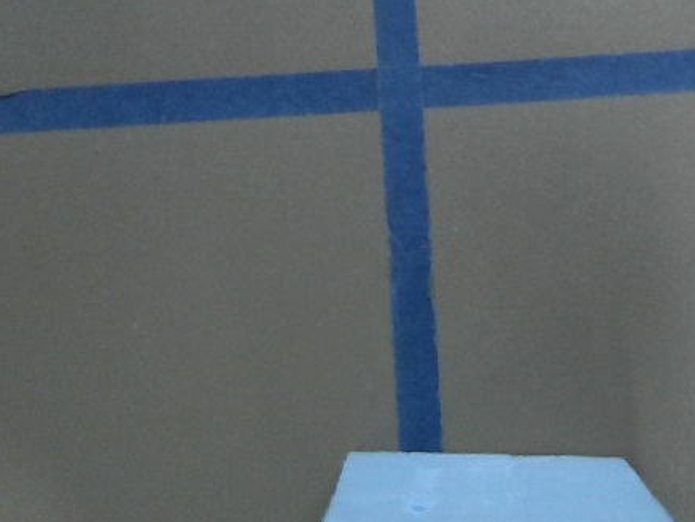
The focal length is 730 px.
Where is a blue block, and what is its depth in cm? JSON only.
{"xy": [403, 503], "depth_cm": 13.5}
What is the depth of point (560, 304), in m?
0.167
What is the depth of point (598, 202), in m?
0.168
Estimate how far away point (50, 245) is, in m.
0.168
